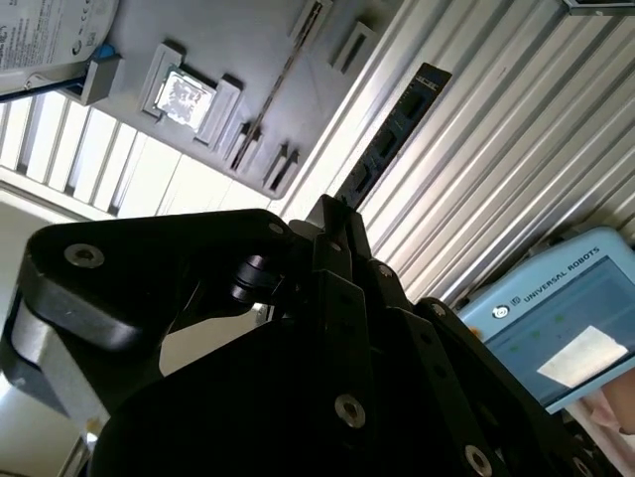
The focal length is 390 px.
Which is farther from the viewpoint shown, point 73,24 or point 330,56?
point 330,56

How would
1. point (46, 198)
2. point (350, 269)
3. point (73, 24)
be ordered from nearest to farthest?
point (350, 269)
point (73, 24)
point (46, 198)

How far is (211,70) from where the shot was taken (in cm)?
29.7

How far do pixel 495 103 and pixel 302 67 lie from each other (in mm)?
162

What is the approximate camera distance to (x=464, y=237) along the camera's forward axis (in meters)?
0.387

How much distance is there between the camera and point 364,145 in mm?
337

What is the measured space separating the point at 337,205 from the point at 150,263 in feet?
0.285

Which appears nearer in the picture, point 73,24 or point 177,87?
point 73,24

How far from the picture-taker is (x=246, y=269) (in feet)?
0.338

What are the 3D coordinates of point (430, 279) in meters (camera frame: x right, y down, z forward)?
(0.120, 0.044, 0.412)

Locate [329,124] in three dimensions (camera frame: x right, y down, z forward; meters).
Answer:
(0.011, -0.094, 0.326)

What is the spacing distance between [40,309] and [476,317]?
390 mm

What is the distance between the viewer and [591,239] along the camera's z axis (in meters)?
0.352

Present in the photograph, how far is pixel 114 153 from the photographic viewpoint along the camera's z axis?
0.334m

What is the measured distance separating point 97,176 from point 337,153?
212 millimetres

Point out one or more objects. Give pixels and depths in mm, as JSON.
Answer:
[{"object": "slatted worktop", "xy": [496, 130], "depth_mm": 334}, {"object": "grey holder", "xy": [239, 41], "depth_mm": 288}, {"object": "teach pendant", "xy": [566, 318], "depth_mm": 401}, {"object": "square processor chip", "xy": [186, 96], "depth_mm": 297}, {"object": "ram", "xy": [397, 119], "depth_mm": 143}]

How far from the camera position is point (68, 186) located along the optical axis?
0.348 metres

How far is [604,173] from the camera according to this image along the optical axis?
0.360m
